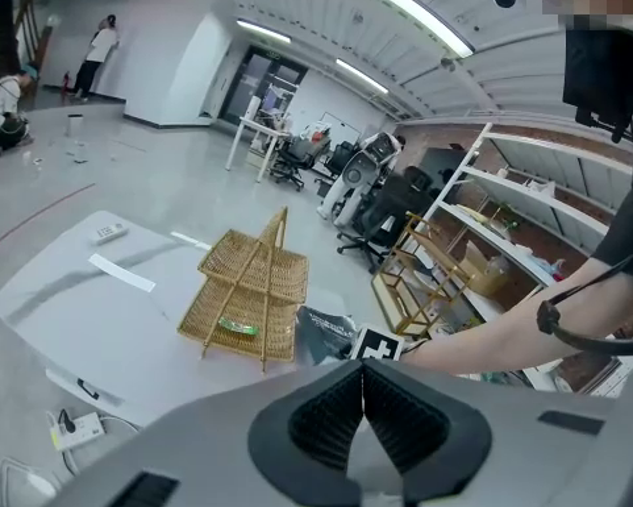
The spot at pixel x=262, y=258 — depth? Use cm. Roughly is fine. 45 cm
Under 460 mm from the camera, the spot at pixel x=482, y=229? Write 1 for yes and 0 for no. 0
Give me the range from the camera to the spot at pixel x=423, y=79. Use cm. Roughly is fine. 259 cm
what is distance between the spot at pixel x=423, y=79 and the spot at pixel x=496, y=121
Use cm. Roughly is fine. 167 cm
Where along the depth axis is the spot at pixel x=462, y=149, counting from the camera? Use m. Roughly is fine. 1.87 m
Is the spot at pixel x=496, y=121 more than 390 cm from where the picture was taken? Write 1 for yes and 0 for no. 0
